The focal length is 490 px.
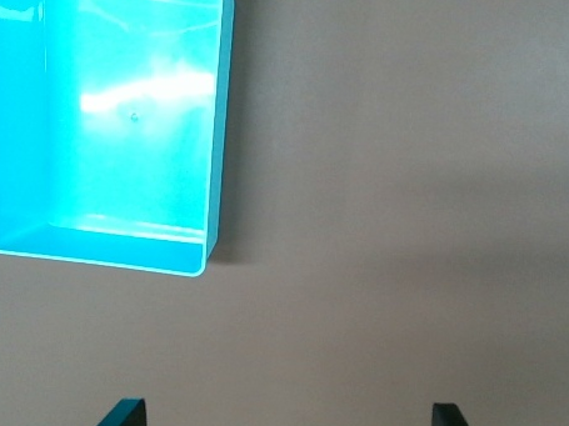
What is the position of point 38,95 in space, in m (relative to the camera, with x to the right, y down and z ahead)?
(-0.298, -0.141, 0.619)

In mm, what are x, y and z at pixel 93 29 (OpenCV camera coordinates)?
(-226, -218, 608)

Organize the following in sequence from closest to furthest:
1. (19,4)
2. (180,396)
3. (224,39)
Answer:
(224,39), (19,4), (180,396)

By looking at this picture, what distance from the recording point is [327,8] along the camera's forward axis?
578 millimetres

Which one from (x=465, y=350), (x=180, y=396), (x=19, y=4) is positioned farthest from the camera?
(x=180, y=396)

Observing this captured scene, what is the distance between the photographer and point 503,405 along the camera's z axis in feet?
2.088

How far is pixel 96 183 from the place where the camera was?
0.638 m

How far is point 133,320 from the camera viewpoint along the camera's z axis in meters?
0.664

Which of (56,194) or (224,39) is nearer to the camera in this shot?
(224,39)

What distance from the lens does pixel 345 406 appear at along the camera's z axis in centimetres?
65.7

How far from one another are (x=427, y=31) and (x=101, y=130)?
1.352 feet

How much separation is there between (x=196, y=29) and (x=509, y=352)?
57.6cm

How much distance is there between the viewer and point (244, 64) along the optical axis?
0.597m

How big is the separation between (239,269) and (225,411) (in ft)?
0.695

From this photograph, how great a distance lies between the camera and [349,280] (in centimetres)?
62.7

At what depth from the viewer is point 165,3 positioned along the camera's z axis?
23.48 inches

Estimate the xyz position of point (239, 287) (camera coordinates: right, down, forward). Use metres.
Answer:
(-0.059, 0.100, 0.642)

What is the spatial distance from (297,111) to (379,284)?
0.243 meters

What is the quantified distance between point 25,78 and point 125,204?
18.1cm

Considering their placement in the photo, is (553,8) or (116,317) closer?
(553,8)

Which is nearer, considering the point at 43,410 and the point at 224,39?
the point at 224,39

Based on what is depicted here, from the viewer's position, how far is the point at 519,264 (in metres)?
0.603

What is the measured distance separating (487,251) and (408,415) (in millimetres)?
255
